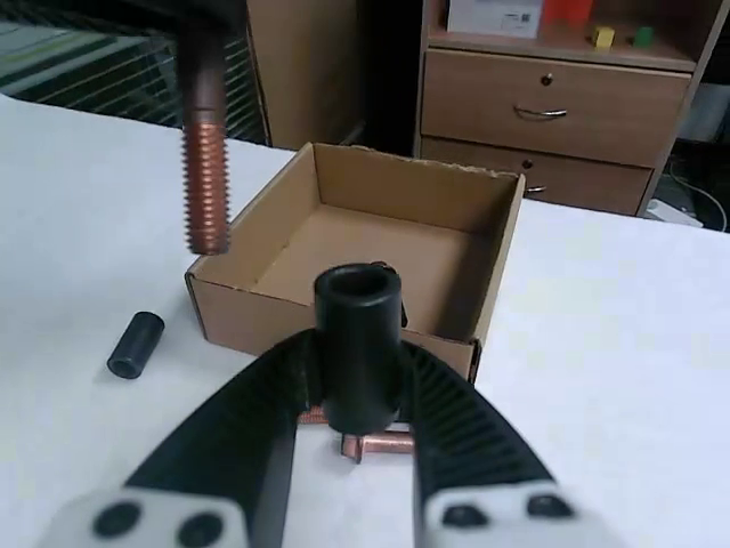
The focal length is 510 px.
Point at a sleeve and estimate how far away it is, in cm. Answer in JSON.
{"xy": [358, 330], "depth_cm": 11.8}
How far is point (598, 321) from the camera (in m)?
0.317
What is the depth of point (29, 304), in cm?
31.8
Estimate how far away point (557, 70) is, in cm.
113.1
